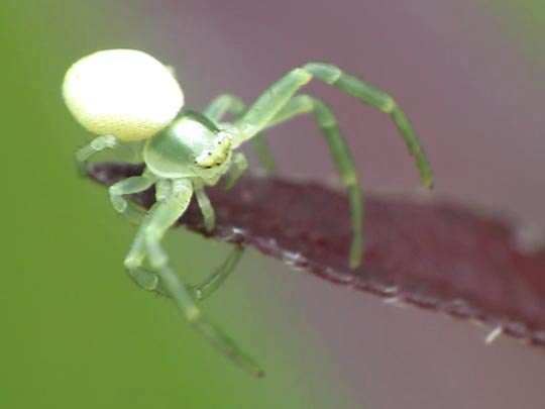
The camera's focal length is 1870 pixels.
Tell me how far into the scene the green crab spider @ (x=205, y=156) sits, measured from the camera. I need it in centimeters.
The green crab spider @ (x=205, y=156) sits about 6.4 cm away.
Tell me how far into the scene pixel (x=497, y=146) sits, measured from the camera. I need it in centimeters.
Pixel (x=497, y=146) sits about 7.3 cm away.
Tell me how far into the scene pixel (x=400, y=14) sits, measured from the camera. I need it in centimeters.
Pixel (x=400, y=14) sits about 7.3 cm away.
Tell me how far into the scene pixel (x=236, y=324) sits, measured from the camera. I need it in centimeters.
Pixel (x=236, y=324) sits about 7.5 cm away.
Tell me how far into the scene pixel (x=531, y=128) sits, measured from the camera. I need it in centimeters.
Pixel (x=531, y=128) sits about 7.2 cm away.
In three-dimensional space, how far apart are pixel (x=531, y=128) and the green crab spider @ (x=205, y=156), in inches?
Looks like 0.6 in.
